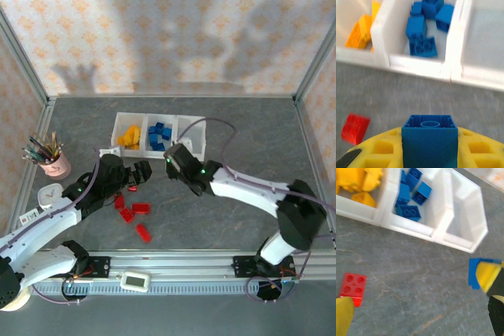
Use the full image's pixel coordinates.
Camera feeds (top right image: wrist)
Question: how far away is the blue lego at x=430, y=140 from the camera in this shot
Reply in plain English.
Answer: The depth of the blue lego at x=430, y=140 is 2.8 inches.

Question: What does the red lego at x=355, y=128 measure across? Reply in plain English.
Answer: A grasp on the red lego at x=355, y=128 requires a jaw opening of about 1.4 inches.

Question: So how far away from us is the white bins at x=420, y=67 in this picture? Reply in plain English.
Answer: The camera sees the white bins at x=420, y=67 at a depth of 8.5 inches.

